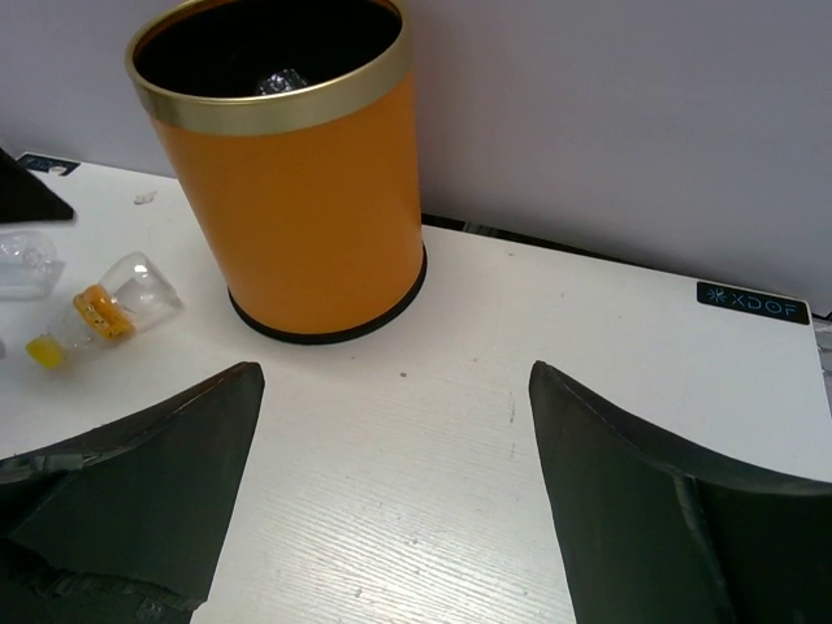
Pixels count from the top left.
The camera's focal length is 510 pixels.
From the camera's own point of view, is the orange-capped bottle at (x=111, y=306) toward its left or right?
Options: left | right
left
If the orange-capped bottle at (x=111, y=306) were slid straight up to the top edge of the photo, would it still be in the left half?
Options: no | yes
yes
